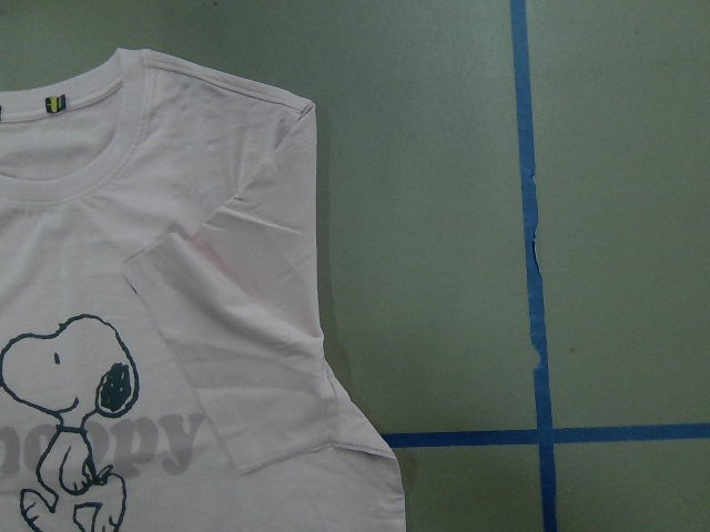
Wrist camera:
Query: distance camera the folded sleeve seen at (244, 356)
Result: 36.7 cm
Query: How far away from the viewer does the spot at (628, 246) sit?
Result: 34.1 cm
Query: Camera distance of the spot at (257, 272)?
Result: 36.9 cm
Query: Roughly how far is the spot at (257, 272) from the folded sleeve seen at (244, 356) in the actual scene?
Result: 6.1 cm
